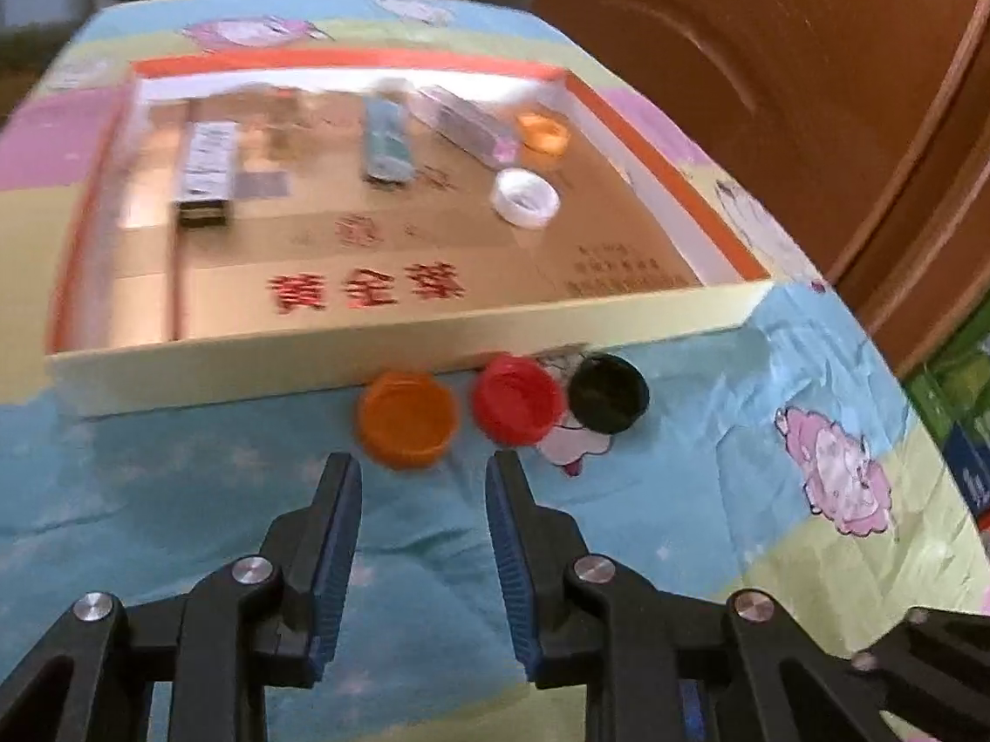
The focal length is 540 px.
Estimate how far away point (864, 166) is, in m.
0.44
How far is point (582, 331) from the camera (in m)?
0.20
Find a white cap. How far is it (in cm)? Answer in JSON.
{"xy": [522, 198], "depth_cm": 25.8}
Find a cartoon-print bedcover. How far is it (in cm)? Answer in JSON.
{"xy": [779, 466], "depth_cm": 18.9}
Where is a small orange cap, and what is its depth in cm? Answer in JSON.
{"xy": [406, 414], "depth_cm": 16.8}
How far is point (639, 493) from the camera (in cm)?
17.2
